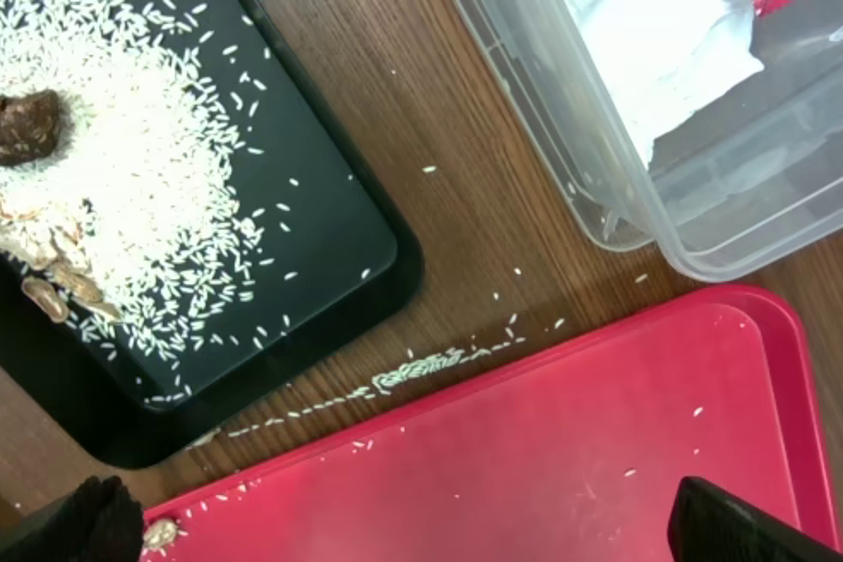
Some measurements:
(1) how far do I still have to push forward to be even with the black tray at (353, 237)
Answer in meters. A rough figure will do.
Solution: Around 0.19m to go.
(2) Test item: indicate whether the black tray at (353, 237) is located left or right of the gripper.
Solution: Should be left.
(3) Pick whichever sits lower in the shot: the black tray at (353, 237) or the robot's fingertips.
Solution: In the shot, the robot's fingertips appear lower than the black tray at (353, 237).
